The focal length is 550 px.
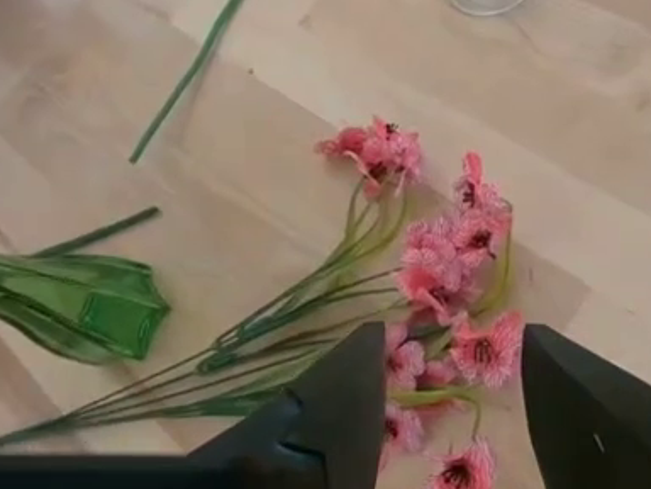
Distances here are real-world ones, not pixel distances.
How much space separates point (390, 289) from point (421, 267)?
43mm

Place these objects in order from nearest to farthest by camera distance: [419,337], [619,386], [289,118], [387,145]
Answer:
[619,386]
[419,337]
[387,145]
[289,118]

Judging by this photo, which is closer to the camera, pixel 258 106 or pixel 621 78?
pixel 621 78

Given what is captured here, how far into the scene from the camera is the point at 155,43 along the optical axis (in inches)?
16.37

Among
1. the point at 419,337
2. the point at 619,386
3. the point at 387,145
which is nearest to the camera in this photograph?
the point at 619,386

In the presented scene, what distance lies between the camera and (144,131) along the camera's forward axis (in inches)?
15.47

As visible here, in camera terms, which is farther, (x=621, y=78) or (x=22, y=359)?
(x=22, y=359)

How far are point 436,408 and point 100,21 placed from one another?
0.38m

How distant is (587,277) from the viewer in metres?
0.25

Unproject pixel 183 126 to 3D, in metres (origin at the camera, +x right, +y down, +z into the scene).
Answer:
(-0.092, -0.079, 0.382)

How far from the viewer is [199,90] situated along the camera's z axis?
0.39 metres

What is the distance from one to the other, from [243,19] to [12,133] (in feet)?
0.65

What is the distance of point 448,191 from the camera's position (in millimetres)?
296

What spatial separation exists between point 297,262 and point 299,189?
45mm

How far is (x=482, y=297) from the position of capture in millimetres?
264

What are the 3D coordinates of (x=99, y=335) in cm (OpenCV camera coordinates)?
(-12.3, 5.0, 32.1)

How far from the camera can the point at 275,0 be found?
0.39m

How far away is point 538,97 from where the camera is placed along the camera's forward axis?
0.956 feet

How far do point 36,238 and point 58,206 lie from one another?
2.6 centimetres

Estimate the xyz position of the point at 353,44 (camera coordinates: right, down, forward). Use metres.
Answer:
(0.019, -0.127, 0.350)

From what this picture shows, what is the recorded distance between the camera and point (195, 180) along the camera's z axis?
36.4cm

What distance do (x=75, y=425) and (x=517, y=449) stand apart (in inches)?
9.98

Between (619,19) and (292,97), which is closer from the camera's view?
(619,19)
